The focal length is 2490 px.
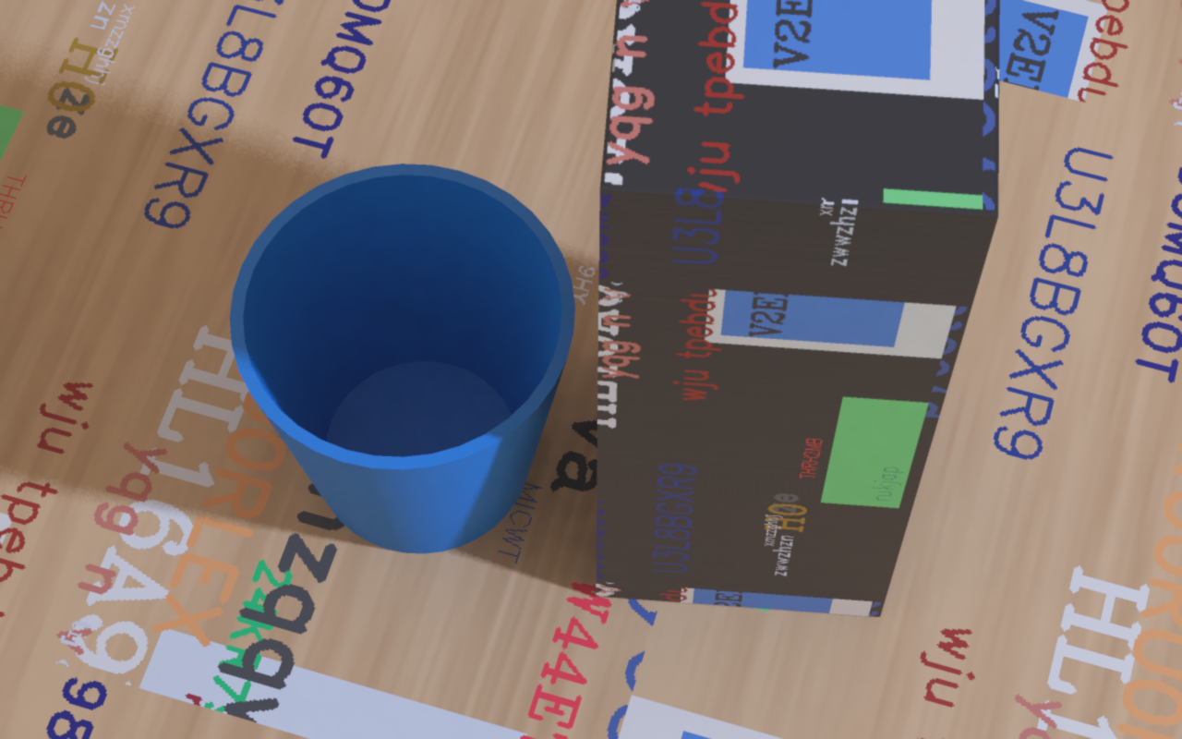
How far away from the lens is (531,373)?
60.0 centimetres

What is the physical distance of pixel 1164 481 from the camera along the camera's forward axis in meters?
0.62

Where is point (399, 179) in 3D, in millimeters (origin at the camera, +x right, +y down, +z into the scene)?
(-44, -44, 575)

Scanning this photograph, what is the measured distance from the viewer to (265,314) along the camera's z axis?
57.3 cm

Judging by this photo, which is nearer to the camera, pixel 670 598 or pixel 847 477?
pixel 847 477

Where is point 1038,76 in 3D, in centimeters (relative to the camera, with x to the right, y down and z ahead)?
(12.1, -8.0, 67.7)

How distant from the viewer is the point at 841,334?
0.48 meters

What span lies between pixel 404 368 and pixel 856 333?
186 millimetres

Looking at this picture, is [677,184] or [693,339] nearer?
[677,184]

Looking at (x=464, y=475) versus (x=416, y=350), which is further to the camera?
(x=416, y=350)

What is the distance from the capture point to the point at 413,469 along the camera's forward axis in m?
0.54

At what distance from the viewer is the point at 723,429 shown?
51.7cm

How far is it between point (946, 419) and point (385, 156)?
0.16 m

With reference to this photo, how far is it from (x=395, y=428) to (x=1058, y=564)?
16.8 centimetres

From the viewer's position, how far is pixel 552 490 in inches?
24.48

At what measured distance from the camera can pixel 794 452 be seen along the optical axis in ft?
1.72

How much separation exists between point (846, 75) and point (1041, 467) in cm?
20.8
